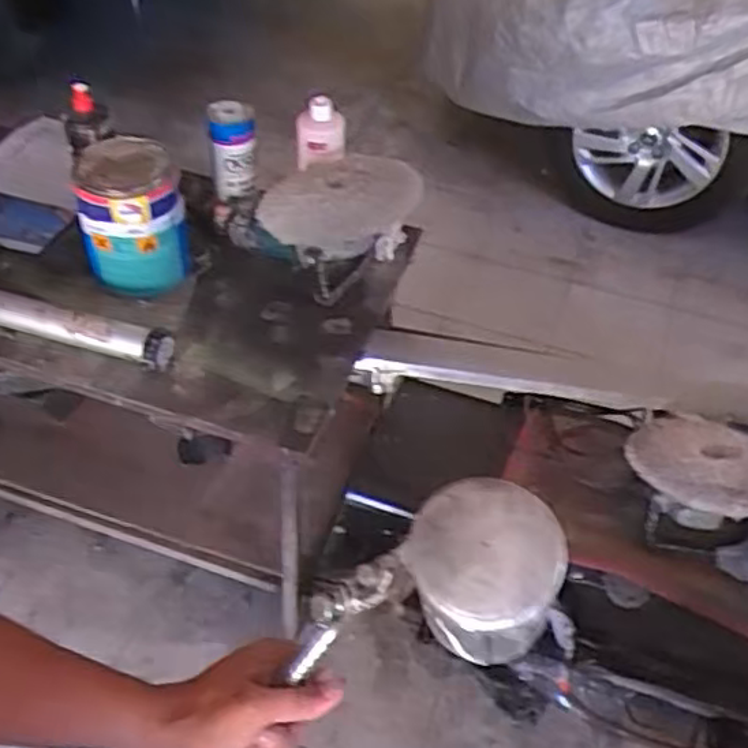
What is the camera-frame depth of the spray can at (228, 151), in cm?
145.5
